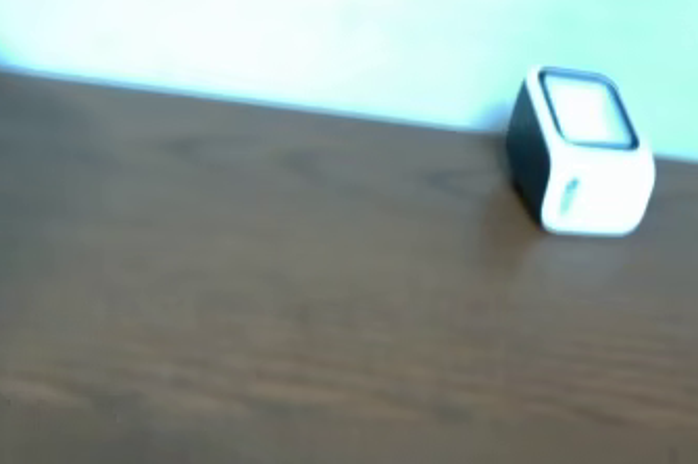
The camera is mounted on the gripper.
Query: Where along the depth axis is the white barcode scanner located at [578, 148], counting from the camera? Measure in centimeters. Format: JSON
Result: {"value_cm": 48.2}
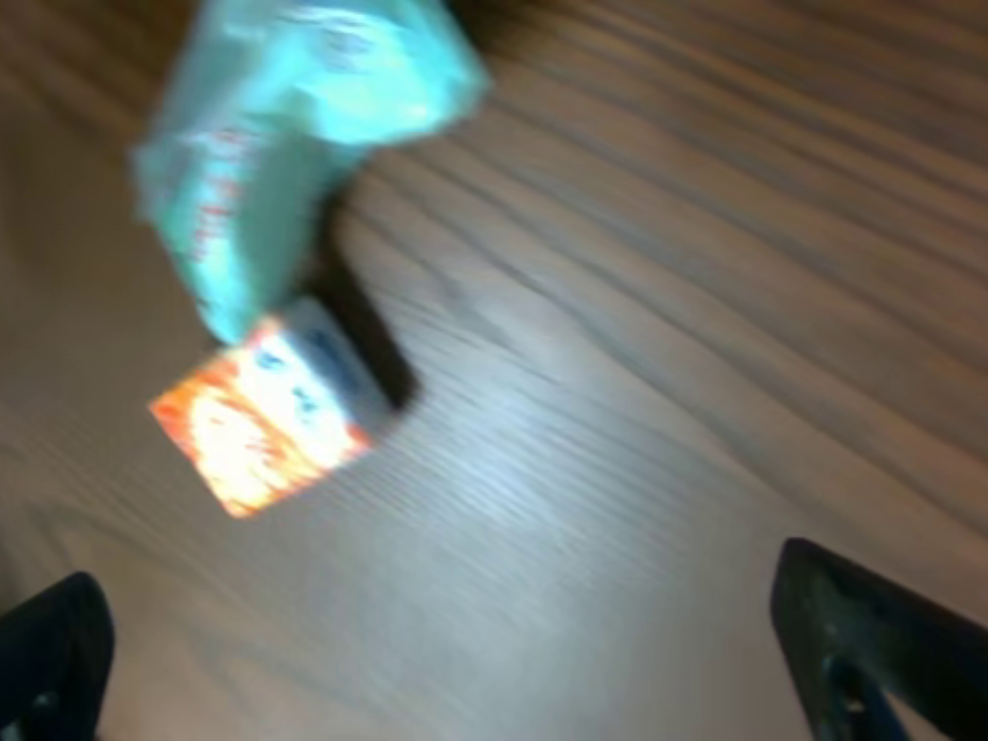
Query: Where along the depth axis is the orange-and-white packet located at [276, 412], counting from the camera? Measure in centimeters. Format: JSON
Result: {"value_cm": 21.5}
